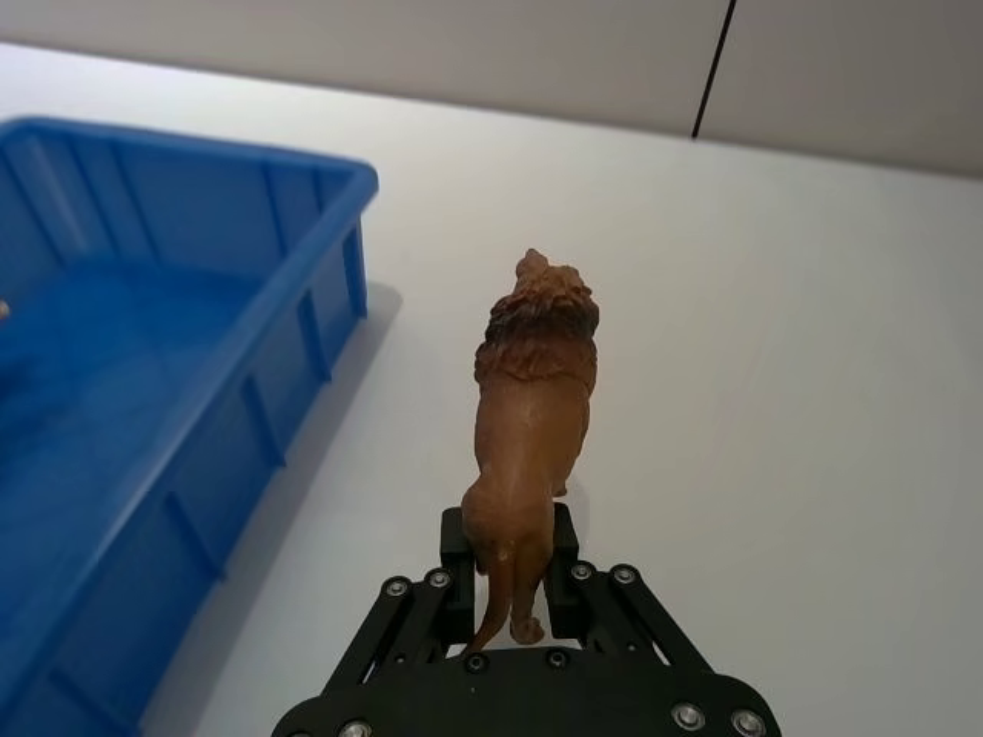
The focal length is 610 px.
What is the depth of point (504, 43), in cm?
45.7
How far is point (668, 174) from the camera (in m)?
0.430
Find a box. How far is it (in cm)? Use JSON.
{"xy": [154, 353], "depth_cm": 27.0}
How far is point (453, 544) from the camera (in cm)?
15.4
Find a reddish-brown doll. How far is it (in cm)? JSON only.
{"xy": [530, 409], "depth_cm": 15.5}
